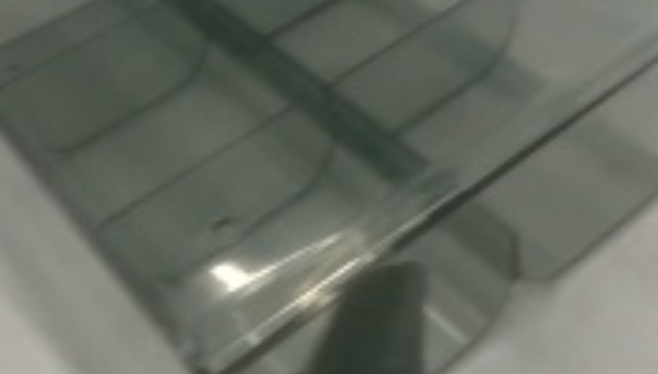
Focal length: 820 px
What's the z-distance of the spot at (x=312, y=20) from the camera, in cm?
Approximately 25.2 centimetres.
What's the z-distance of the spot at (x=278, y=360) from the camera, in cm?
Approximately 12.4 centimetres.
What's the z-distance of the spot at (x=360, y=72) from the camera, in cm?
Approximately 19.4 centimetres.
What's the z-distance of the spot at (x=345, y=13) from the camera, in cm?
Approximately 25.2 centimetres.
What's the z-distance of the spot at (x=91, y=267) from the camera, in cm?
Approximately 20.5 centimetres.
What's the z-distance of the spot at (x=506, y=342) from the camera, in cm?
Approximately 16.6 centimetres.
